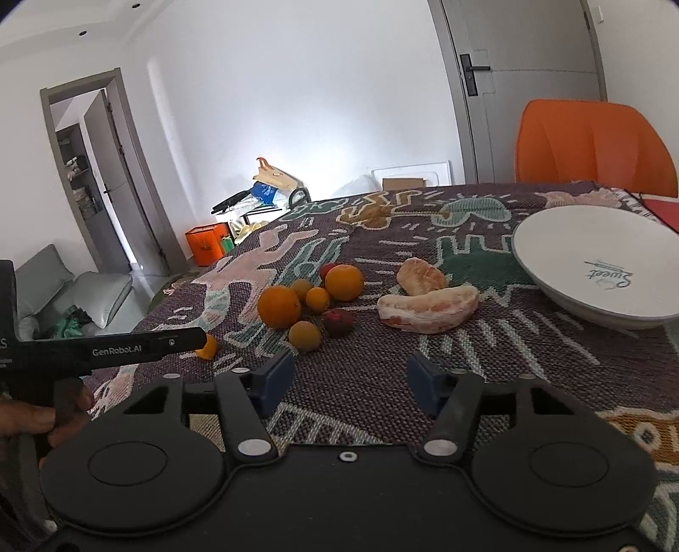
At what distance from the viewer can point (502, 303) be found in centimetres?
24.4

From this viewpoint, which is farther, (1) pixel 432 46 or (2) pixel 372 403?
(1) pixel 432 46

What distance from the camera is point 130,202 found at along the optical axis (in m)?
2.33

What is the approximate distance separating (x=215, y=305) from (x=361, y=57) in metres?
1.66

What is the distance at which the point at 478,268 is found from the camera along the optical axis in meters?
0.30

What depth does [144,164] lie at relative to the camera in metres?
2.15

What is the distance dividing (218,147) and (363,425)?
2387 mm

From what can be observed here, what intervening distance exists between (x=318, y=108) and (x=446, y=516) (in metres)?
1.97

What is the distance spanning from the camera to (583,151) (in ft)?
1.90

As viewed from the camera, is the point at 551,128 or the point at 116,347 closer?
the point at 116,347

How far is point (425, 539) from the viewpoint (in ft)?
0.11

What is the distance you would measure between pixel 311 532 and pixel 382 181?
73.12 inches

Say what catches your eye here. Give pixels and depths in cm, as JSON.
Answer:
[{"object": "big white bowl", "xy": [565, 297], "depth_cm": 18.2}]

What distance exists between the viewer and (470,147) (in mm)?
1493

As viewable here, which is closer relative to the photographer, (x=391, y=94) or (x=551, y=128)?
(x=551, y=128)

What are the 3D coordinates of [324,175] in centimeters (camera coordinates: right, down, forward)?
(-15.4, -65.9, 191.6)

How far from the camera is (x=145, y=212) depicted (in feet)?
7.80

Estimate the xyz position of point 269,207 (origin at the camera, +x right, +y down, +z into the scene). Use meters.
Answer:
(-0.492, -0.460, 1.904)
